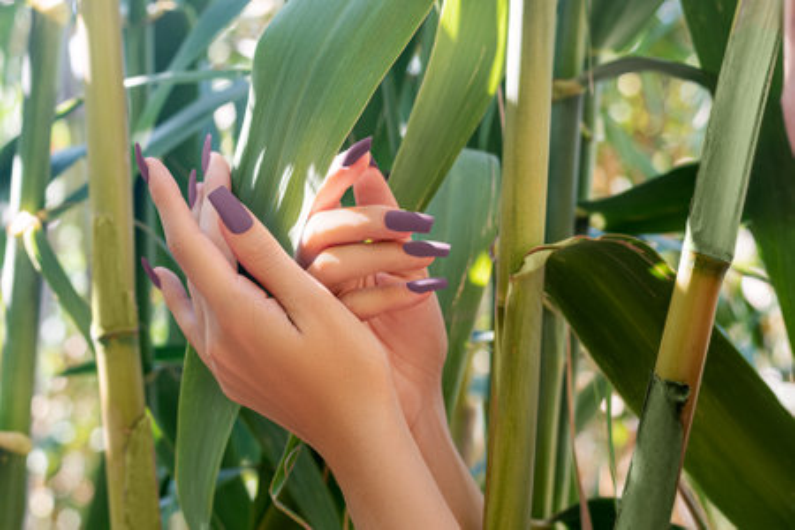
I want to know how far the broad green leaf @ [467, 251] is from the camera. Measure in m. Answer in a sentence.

From where the picture was taken, the broad green leaf @ [467, 251] is about 0.771m away.

